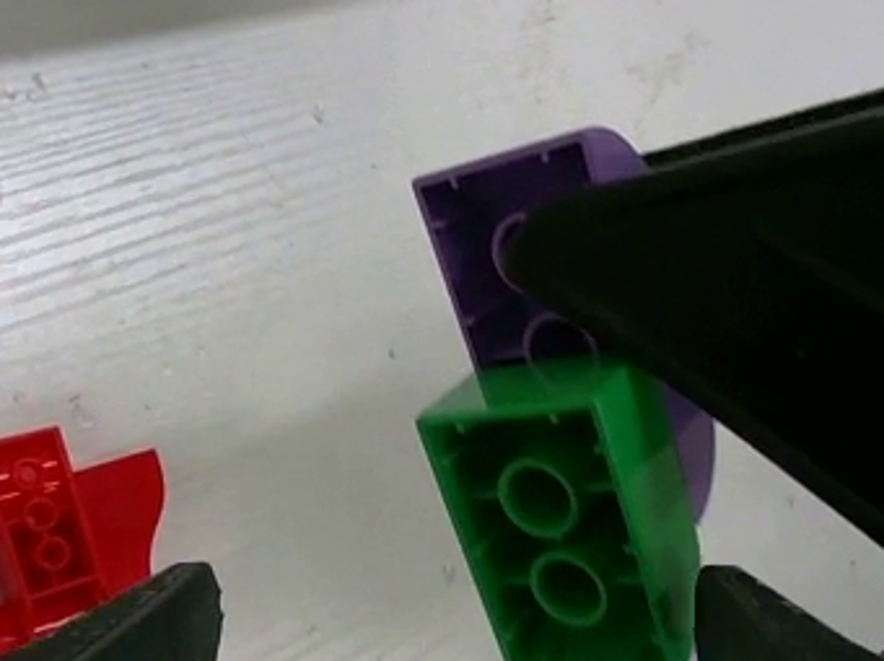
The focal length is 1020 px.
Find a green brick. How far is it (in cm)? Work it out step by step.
Location: (558, 467)
Opposite edges: (464, 556), (684, 496)
Size in the image = sqrt((684 - 464)**2 + (556 - 496)**2) = 228 px
Actual size ~ 3.5 cm
Distance = focal length * actual size / size in the image = 1020 * 3.5 / 228 = 15.7 cm
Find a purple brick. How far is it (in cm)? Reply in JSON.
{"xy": [478, 203], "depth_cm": 15.4}
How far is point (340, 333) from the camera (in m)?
0.26
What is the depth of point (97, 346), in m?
0.22
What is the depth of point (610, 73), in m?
0.33
